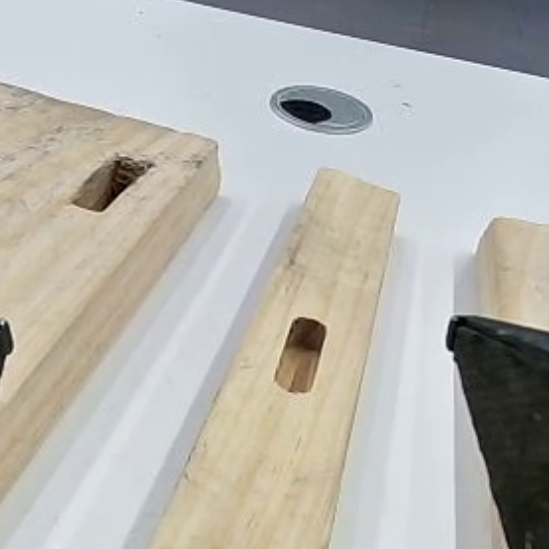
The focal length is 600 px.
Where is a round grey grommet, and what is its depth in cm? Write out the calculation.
Pixel: (312, 108)
Opposite edges: (270, 101), (371, 118)
Size in pixels = sqrt((371 - 270)^2 + (118 - 101)^2) = 102 px
Physical size ≈ 5.9 cm
Distance from the camera = focal length * physical size / size in pixels = 600 * 5.9 / 102 = 34.7 cm
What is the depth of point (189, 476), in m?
0.13
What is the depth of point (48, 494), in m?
0.15
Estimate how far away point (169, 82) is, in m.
0.35
